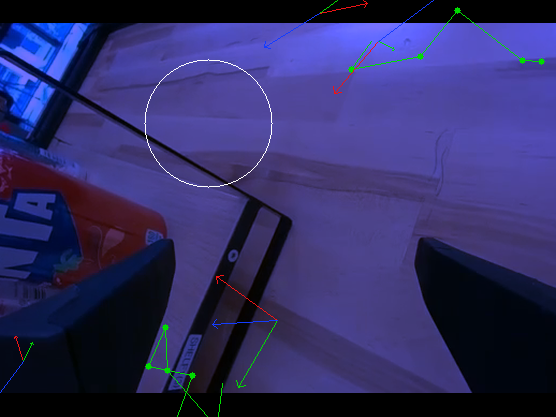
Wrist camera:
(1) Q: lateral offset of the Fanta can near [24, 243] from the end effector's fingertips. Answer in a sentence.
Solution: My estimate is 5.3 inches to the left.
